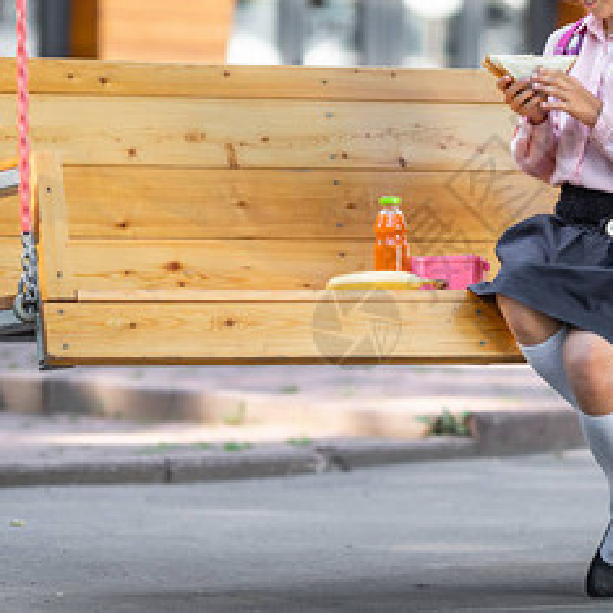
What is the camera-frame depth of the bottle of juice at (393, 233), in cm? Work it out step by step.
Edges: (391, 195), (391, 271)
Physical span across the line of sight ≈ 19.1 cm
Span in the image = 271 − 195 = 76 px
Focal length ≈ 4890 px
Distance = focal length × physical span ÷ span in the image = 4890 × 19.1 ÷ 76 = 1228.9 cm
